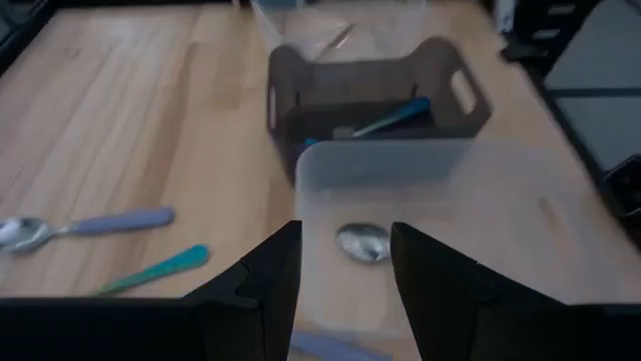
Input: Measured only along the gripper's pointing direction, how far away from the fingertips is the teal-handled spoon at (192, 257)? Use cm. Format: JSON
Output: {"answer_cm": 15.6}
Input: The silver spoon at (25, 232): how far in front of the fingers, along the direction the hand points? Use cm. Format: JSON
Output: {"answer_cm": 16.5}
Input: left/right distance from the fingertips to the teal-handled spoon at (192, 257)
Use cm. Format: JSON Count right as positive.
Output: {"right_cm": -12.8}
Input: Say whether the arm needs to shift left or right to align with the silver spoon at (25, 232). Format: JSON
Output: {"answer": "left"}
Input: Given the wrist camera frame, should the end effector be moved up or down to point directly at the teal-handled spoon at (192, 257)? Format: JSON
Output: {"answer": "down"}
